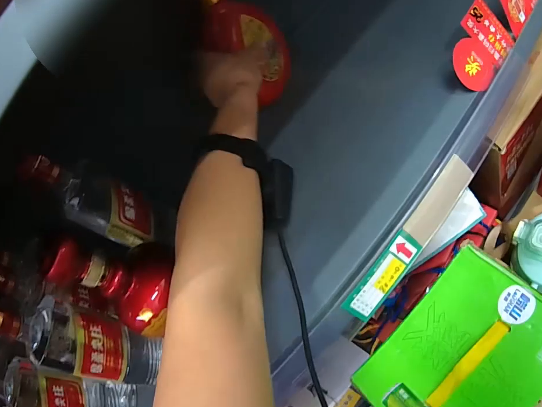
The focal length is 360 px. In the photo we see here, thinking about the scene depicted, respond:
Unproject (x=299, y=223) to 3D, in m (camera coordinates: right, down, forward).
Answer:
(0.033, 0.023, 0.405)

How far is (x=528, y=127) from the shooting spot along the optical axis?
0.41 metres

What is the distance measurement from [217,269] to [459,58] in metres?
0.33

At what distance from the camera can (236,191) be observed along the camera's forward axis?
29.9cm

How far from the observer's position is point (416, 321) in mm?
346

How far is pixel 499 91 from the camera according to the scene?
343 mm

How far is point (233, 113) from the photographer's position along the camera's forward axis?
34.8cm

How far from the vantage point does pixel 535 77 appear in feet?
1.28

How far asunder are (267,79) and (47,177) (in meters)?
0.32

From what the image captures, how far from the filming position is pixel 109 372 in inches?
13.95

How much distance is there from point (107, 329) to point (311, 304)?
22.9 centimetres

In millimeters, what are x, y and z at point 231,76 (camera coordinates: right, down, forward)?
(-44, -136, 372)

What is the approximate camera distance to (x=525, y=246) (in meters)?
0.33

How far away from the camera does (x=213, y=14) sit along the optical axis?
15.48 inches

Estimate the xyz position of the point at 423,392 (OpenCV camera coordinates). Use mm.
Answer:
(152, 197, 310)
